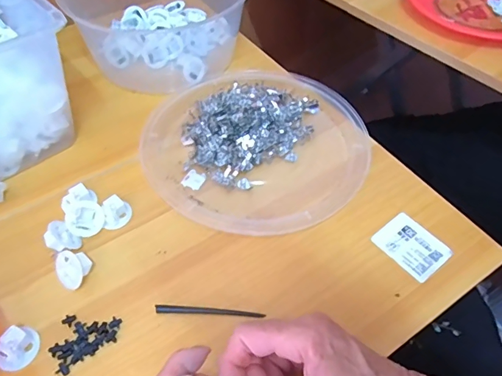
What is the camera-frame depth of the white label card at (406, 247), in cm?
40.0
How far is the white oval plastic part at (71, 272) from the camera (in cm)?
35.7
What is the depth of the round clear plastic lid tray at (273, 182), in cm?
46.3
